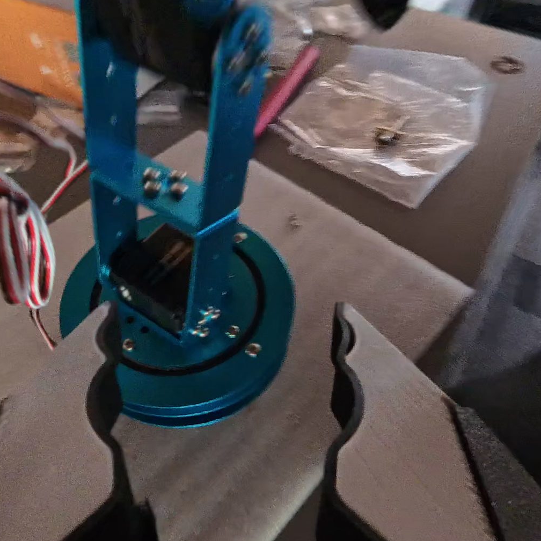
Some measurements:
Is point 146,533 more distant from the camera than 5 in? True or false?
true

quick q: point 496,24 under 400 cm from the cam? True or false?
true

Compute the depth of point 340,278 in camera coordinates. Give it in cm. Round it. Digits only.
33

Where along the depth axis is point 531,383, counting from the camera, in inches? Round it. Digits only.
8

